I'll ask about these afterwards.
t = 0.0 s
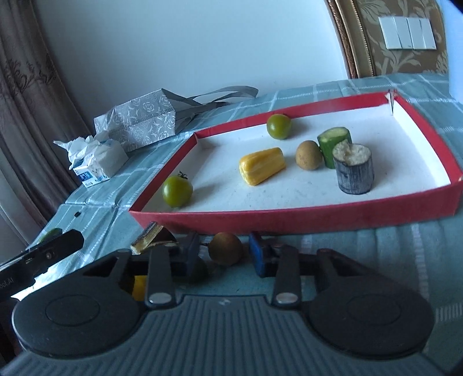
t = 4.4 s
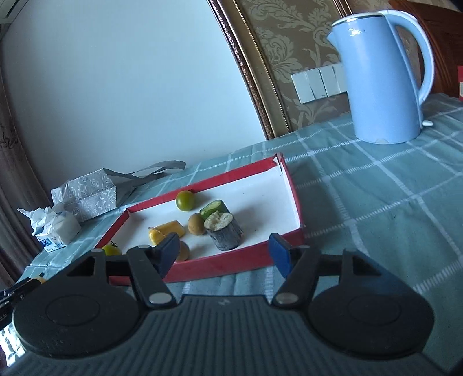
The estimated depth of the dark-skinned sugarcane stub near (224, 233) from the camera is 22.7cm.
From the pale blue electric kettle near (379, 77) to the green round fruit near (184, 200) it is 38.8cm.
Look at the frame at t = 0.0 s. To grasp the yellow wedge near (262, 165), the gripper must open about 3.0cm.
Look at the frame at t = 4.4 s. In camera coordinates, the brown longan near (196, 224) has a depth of 27.3cm.
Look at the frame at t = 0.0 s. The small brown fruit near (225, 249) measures 2.6cm across.
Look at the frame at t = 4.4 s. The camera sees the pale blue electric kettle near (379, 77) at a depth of 25.1cm.
